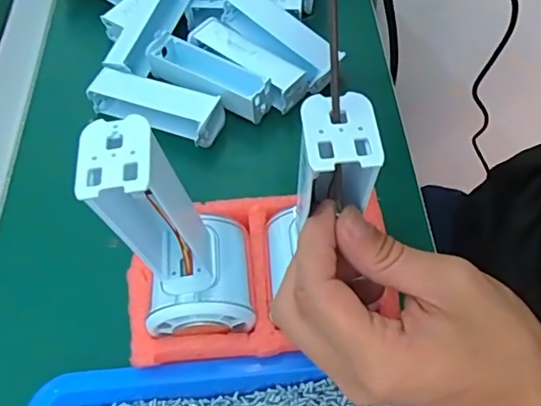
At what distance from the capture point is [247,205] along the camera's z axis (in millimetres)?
307

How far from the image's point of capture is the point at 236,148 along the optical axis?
387 millimetres

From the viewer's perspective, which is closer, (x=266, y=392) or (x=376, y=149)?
(x=376, y=149)

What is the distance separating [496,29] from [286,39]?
0.813 ft

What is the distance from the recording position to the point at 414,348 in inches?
7.12

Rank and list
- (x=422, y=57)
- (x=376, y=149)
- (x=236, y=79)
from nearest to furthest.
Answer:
(x=376, y=149) → (x=236, y=79) → (x=422, y=57)

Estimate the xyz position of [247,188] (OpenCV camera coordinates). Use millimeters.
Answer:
(-17, -11, 378)

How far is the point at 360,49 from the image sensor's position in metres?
0.397

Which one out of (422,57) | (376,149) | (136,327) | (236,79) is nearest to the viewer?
(376,149)

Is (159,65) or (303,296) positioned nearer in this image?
(303,296)

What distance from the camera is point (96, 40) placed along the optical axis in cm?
49.2

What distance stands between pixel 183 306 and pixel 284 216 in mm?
73

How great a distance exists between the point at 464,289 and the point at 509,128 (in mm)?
447

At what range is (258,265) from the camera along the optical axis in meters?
0.286

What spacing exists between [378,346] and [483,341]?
0.129ft

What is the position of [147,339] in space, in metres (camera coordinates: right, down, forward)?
(-0.064, 0.071, 0.267)

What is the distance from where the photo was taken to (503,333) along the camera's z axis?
0.188m

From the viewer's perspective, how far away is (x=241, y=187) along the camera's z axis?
379 mm

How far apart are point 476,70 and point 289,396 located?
1.347 feet

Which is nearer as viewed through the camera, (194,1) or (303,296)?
(303,296)

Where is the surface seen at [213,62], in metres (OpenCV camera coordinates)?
(-0.044, -0.109, 0.396)

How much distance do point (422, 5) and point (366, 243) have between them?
0.383m

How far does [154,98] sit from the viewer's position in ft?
1.249
